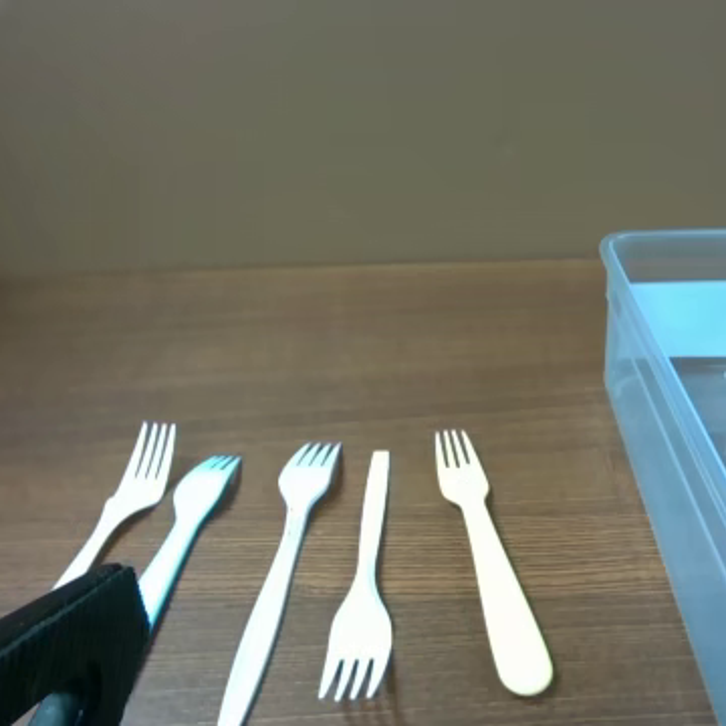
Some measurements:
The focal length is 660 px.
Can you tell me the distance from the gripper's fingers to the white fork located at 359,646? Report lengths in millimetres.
roughly 204 millimetres

